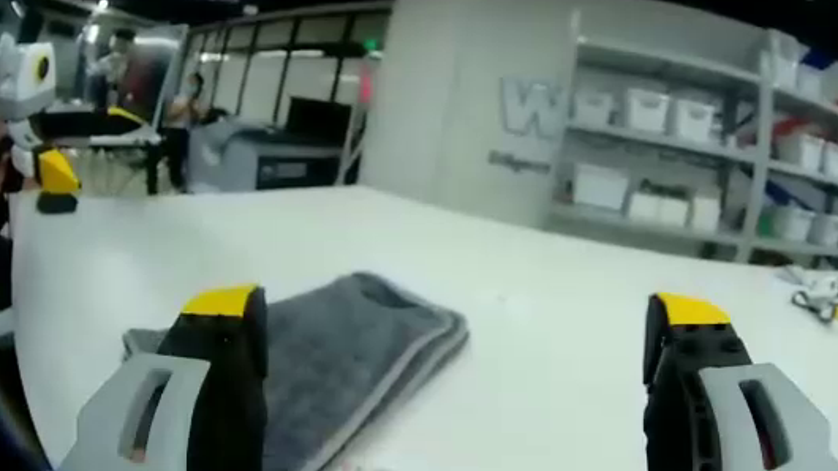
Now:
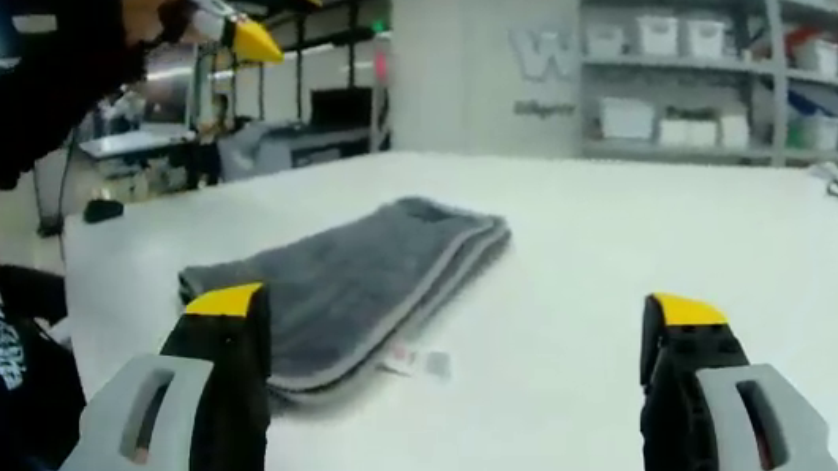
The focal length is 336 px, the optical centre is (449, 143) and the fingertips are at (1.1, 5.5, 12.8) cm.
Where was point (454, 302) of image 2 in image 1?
[404, 411]
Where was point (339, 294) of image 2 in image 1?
[288, 400]
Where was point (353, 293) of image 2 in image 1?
[304, 401]
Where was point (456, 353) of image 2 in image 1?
[404, 468]
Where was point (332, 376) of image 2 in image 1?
out of view
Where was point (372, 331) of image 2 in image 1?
[320, 450]
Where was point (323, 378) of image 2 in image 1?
out of view
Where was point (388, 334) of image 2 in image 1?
[336, 452]
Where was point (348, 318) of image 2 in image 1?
[297, 436]
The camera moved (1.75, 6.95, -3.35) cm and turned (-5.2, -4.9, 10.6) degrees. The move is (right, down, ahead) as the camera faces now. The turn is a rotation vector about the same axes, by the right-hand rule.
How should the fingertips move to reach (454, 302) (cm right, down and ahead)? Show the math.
Match in image 1: (404, 411)
Lens distortion: too large to triangulate
Estimated depth ≈ 26.9 cm
Right of the camera ≈ 0.4 cm
Down from the camera ≈ 13.9 cm
From the fingertips = (right, down, depth) - fingertips = (0.4, 13.9, 26.9) - (1.1, 5.5, 12.8) = (-0.7, 8.4, 14.1) cm
Between the fingers? no
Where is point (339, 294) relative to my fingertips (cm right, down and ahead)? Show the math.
Match in image 1: (288, 400)
Lens distortion: too large to triangulate
Estimated depth ≈ 22.2 cm
Right of the camera ≈ -8.2 cm
Down from the camera ≈ 11.3 cm
From the fingertips = (right, down, depth) - fingertips = (-8.2, 11.3, 22.2) - (1.1, 5.5, 12.8) = (-9.3, 5.8, 9.4) cm
Between the fingers? no
